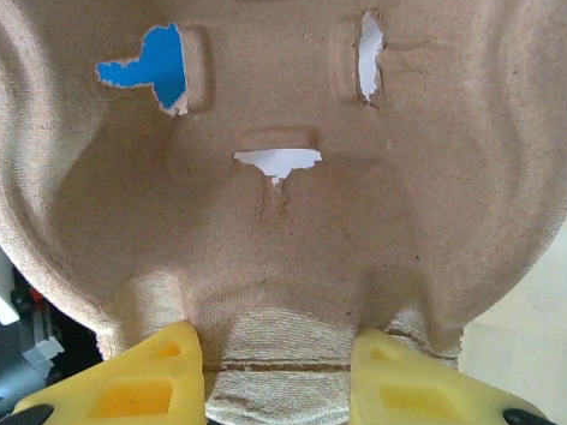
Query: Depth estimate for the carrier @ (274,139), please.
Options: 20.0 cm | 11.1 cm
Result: 11.1 cm
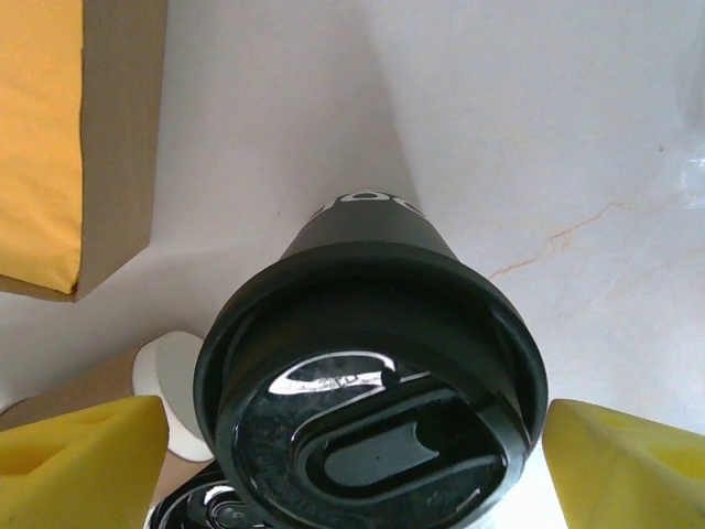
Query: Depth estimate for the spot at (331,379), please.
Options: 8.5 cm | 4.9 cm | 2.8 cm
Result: 8.5 cm
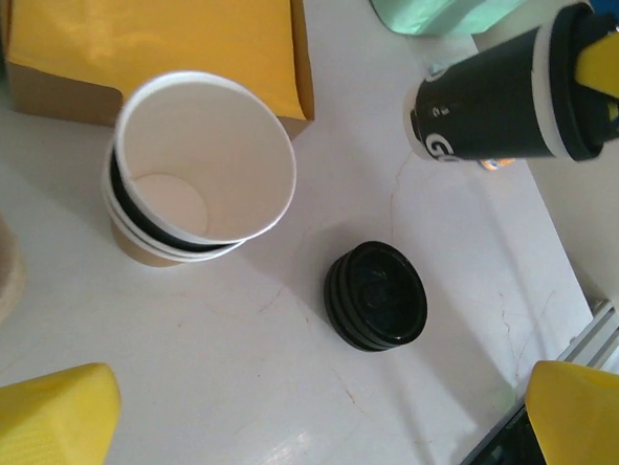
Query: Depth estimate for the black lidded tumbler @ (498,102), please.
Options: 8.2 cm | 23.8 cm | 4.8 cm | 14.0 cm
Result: 23.8 cm
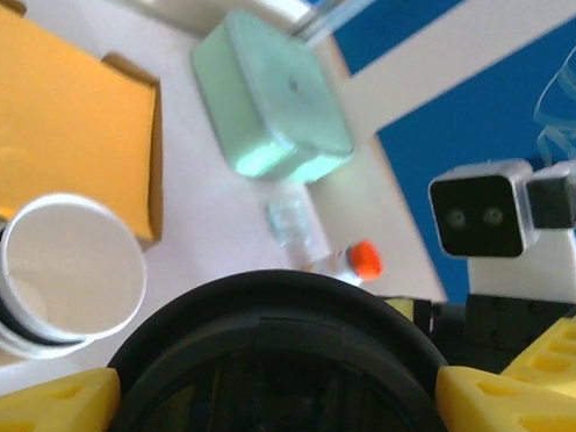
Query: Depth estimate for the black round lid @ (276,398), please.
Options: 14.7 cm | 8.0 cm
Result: 8.0 cm
